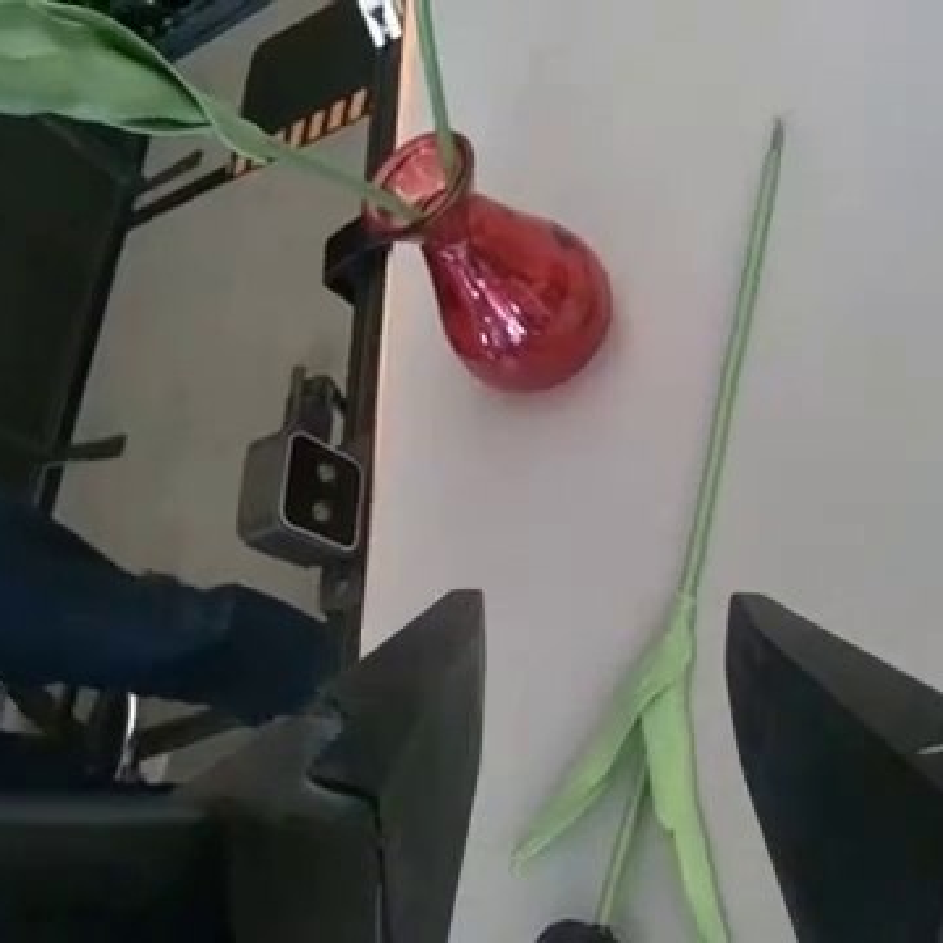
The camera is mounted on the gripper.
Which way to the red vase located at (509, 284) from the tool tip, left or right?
Left.
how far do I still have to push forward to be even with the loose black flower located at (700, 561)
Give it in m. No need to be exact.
Something like 0.17 m.
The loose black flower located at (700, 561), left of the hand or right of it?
Looks like right.
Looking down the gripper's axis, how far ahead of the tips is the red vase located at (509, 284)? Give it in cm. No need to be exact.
22 cm or so.
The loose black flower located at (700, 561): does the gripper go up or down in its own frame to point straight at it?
It's down in the gripper's frame.
